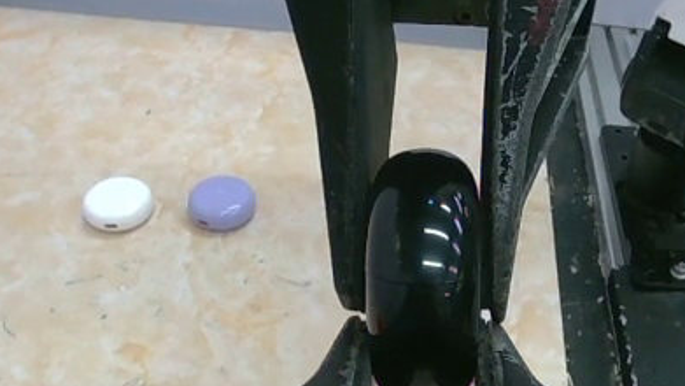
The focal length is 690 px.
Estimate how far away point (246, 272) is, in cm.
48.2
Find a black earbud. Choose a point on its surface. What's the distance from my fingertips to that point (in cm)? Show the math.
Where the fingertips would meet: at (430, 338), depth ~ 14.9 cm
Black earbud: at (423, 235), depth ~ 11.6 cm
Ahead = object depth - fingertip depth = 11.6 - 14.9 = -3.3 cm
Right of the fingertips ~ -0.1 cm
Down from the fingertips ~ -2.2 cm
Distance = sqrt(ahead**2 + right**2 + down**2) = sqrt((-3.3)**2 + (-0.1)**2 + (-2.2)**2) = 4.0 cm
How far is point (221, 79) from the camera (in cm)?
65.7
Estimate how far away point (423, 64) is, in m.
0.705
